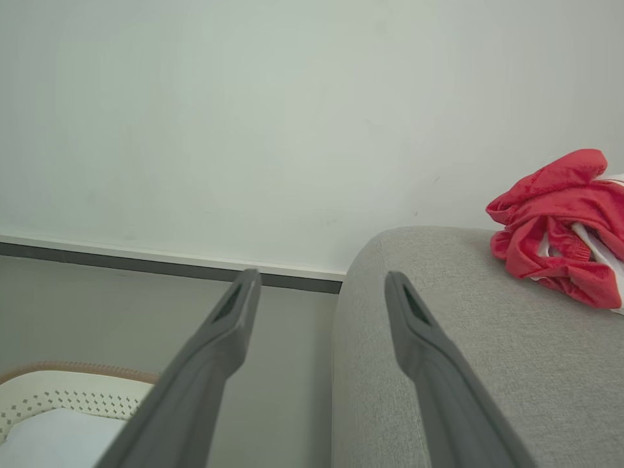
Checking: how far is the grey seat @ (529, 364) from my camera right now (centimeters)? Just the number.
23.4
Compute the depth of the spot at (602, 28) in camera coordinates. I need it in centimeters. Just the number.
52.2
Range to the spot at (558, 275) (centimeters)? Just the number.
29.1
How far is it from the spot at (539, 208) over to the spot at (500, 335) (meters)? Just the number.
0.135
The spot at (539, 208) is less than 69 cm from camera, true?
Yes
